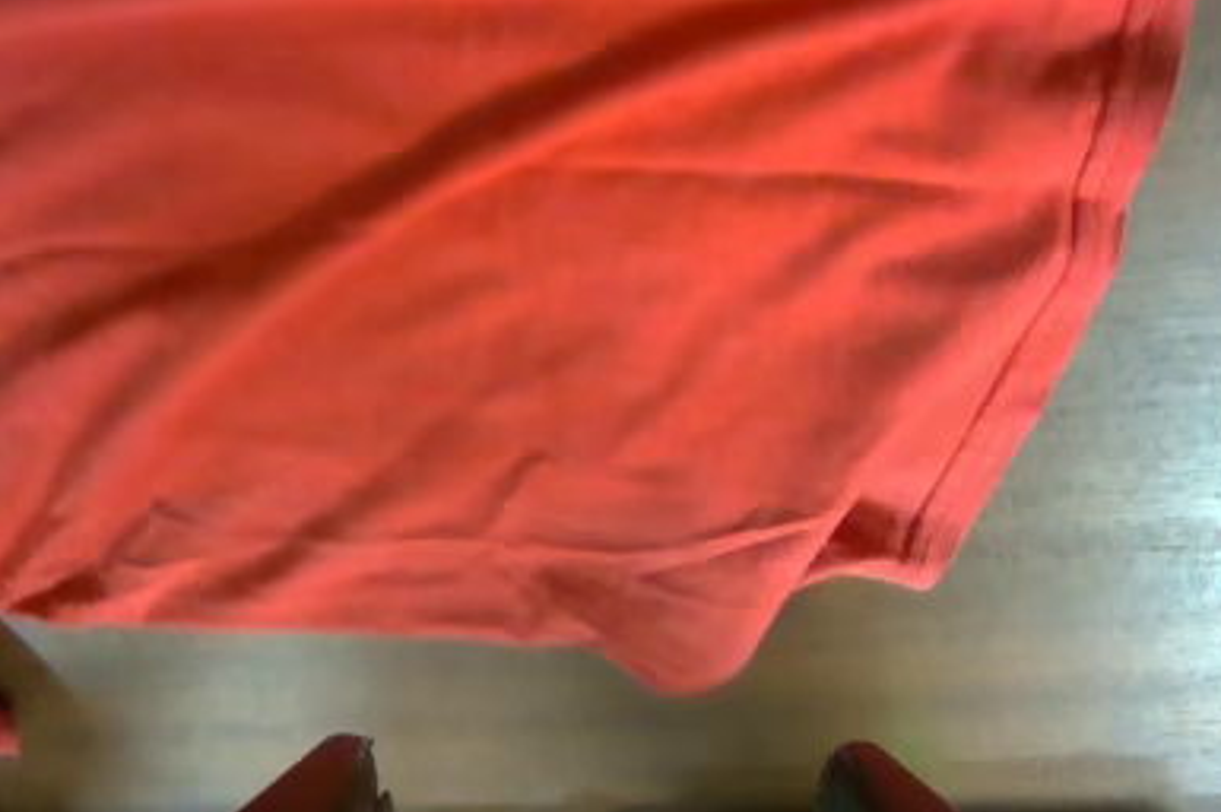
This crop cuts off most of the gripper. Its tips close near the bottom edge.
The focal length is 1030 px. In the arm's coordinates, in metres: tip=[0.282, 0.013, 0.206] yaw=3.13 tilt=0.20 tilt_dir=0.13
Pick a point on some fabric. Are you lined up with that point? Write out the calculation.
Fabric: pixel (420, 242)
Going straight down, the gripper lands at: (756, 209)
Gap right in the image ≈ -0.099 m
Gap up in the image ≈ -0.016 m
Image right, in the arm's axes = (cos(yaw), sin(yaw)) = (cos(3.13), sin(3.13)) = (-1.000, 0.012)
Image up, in the arm's axes = (-sin(yaw), cos(yaw)) = (-0.012, -1.000)
Move = gap right × image right + gap up × image up = -0.099 × (-1.000, 0.012) + (-0.016) × (-0.012, -1.000) = (0.099, 0.015) m
Goal = tip + move = (0.282, 0.013) + (0.099, 0.015) = (0.381, 0.028) m
Length of the move = √(0.099² + 0.015²) = 0.100 m
Lined up (within 0.02 m)? 0.100 ≥ 0.02, so no
